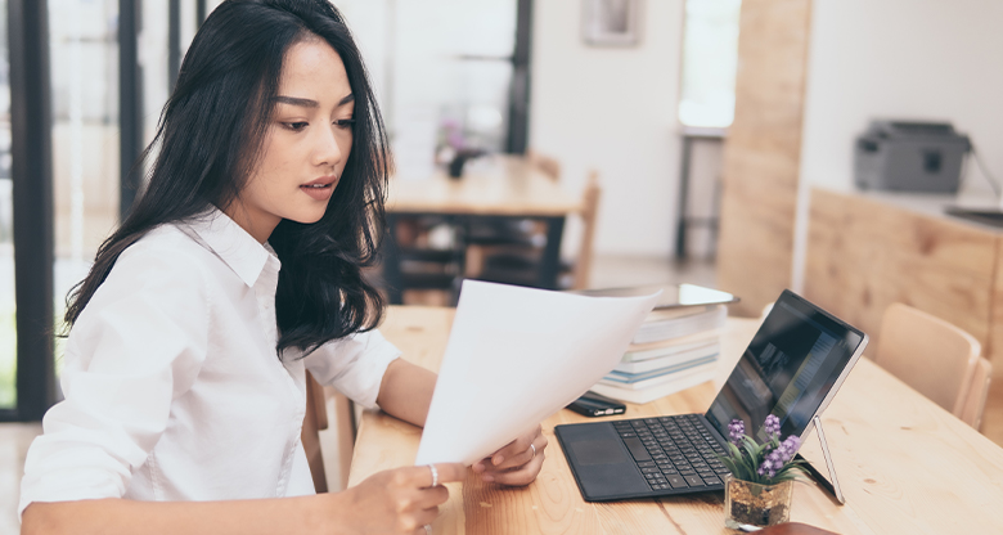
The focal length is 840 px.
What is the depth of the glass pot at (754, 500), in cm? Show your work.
Edge pixels: (724, 500), (791, 500)
Actual size ≈ 6.4 cm
Apparent size = 791 - 724 = 67 px
Depth = focal length * actual size / apparent size = 840 * 6.4 / 67 = 80.2 cm
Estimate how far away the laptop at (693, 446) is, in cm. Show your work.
Edge pixels: (555, 428), (822, 426)
Actual size ≈ 30.7 cm
Apparent size = sqrt((822 - 555)^2 + (428 - 426)^2) = 267 px
Depth = focal length * actual size / apparent size = 840 * 30.7 / 267 = 96.6 cm
